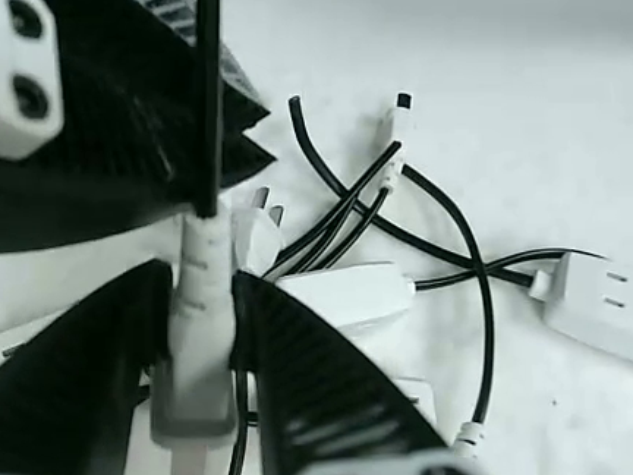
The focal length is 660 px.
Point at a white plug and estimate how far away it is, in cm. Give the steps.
Position in the image: (608, 305)
Opposite edges: (600, 348), (630, 268)
Apparent size = √((630 − 600)² + (348 − 268)²) = 85 px
True size ≈ 3.4 cm
Distance = focal length × true size ÷ apparent size = 660 × 3.4 ÷ 85 = 26.4 cm
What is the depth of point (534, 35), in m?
0.370
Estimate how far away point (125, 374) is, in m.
0.104
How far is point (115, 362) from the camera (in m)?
0.102
